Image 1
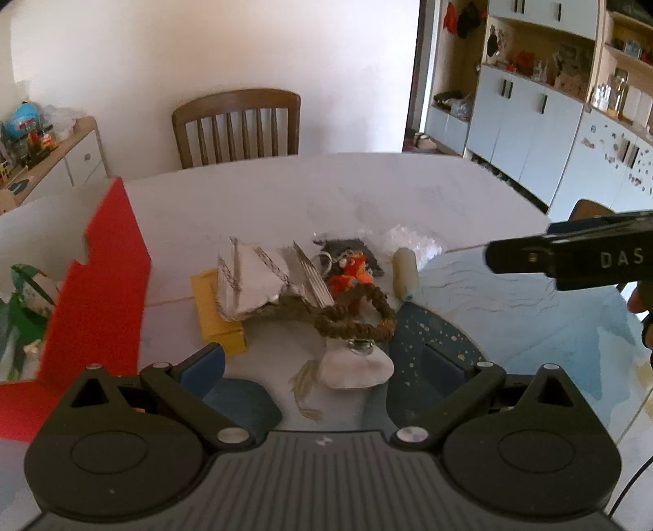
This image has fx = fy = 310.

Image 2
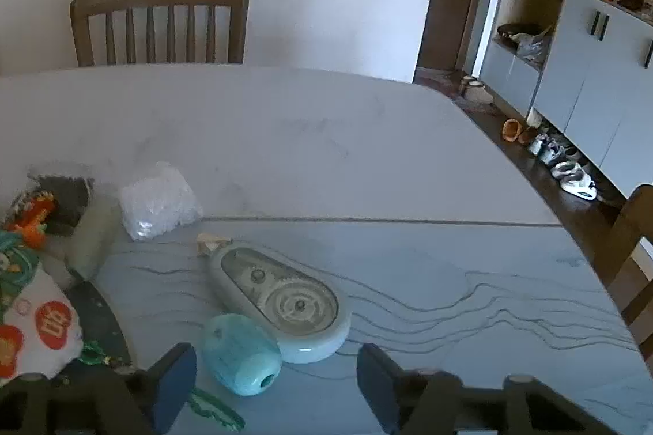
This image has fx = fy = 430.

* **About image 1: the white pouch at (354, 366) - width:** 3 centimeters
